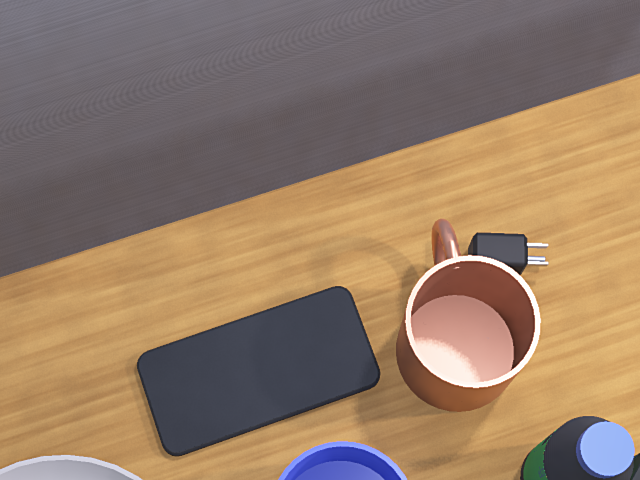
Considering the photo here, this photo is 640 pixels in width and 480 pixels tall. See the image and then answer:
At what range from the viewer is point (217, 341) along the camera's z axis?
36.21 inches

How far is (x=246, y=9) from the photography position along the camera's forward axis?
130.9cm

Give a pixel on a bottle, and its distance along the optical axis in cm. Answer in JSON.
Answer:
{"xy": [582, 452], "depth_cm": 75.8}

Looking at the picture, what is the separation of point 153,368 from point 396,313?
16.9 cm

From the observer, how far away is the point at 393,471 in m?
0.838

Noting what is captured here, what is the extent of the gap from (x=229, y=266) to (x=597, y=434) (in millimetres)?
298

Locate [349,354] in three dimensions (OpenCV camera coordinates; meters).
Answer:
(0.020, 0.077, 0.918)

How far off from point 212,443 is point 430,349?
0.523 feet

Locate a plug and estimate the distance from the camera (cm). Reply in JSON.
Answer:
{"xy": [506, 250], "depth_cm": 91.2}

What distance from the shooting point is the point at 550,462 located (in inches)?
31.48

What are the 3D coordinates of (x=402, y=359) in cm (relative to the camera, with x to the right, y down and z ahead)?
(5.4, 7.8, 89.1)

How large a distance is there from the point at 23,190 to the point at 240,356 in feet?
2.335

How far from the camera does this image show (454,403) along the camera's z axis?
2.906 ft

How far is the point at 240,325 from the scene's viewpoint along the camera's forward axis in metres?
0.923

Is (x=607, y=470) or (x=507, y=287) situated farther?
(x=507, y=287)

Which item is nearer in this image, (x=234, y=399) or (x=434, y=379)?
(x=434, y=379)

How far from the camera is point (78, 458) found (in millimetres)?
870

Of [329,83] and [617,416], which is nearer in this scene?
[617,416]

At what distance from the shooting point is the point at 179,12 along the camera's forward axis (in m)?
1.268
